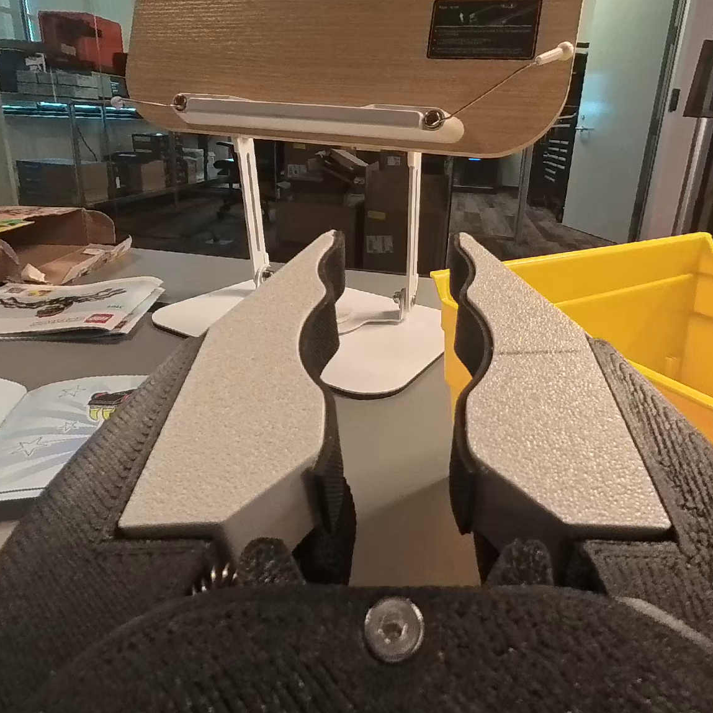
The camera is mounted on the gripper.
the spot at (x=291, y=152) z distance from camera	3835 mm
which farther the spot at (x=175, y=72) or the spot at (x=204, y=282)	the spot at (x=204, y=282)
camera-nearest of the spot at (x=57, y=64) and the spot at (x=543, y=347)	the spot at (x=543, y=347)
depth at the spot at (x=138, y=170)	4069 mm
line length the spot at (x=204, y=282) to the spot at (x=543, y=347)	457 mm
